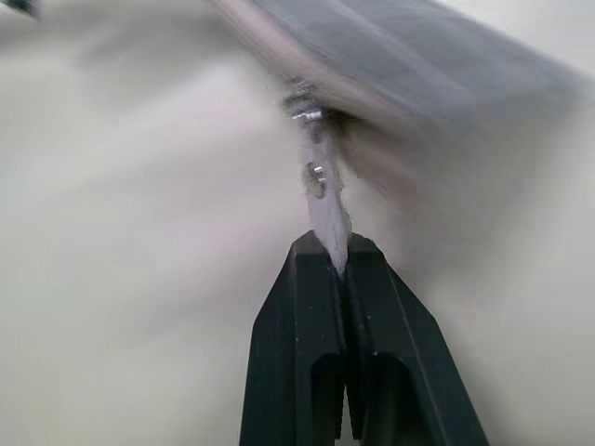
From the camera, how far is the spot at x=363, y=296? 6.6 cm from the camera.
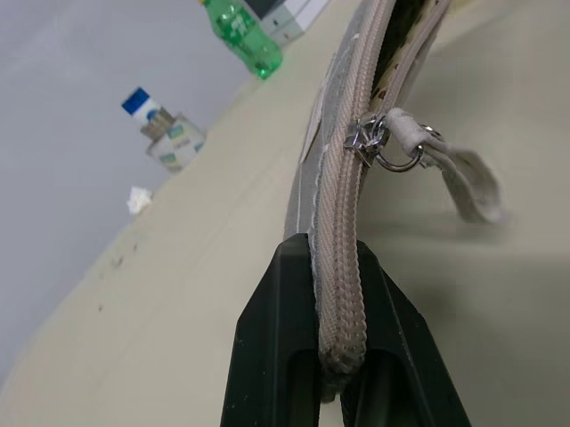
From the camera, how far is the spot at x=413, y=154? 7.0 cm from the camera.
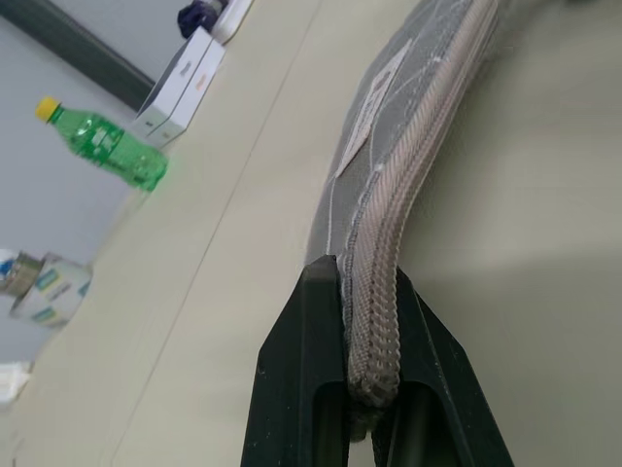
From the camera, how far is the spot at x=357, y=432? 6.6 cm from the camera.
